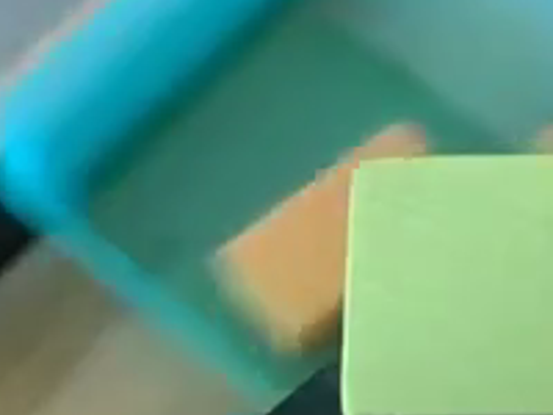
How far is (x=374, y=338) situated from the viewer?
0.284ft

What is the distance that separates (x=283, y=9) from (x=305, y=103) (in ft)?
0.097

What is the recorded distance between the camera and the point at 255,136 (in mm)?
267

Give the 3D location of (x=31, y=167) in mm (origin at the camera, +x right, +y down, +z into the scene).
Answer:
(-52, -8, 206)

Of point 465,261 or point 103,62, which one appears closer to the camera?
point 465,261

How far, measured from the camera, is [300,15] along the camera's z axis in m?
0.279

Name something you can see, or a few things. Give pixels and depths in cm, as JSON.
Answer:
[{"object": "light green block", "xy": [507, 341], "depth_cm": 8.4}]

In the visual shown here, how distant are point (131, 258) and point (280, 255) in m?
0.049

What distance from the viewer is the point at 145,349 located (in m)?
0.246

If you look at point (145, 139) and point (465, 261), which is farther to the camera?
point (145, 139)

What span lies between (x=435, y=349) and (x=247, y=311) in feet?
0.545

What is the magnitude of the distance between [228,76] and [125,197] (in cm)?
4.7

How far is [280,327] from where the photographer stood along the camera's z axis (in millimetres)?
222

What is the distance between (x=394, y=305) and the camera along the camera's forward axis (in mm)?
89

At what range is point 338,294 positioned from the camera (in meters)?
0.221

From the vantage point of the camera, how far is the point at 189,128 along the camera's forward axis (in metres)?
0.266

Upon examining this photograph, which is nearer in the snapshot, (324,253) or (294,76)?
(324,253)

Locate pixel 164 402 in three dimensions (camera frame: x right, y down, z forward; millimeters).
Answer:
(-29, 52, 241)
